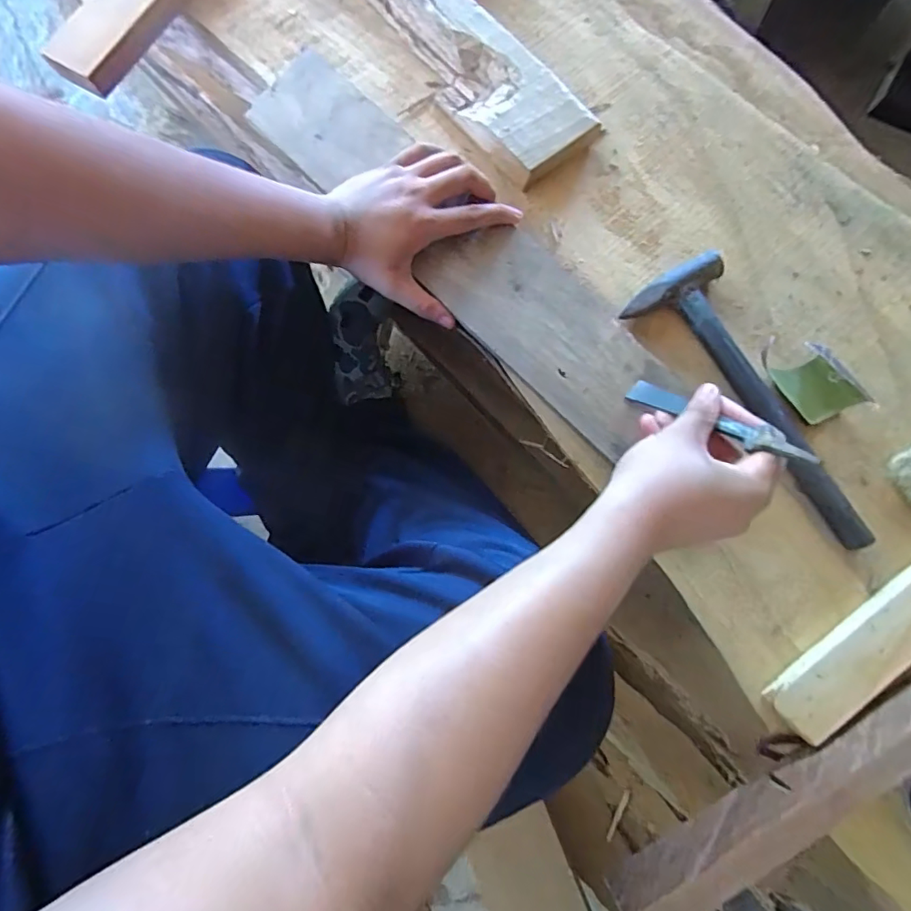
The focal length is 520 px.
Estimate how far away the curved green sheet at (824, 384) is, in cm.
43.7
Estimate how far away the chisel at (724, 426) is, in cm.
36.6
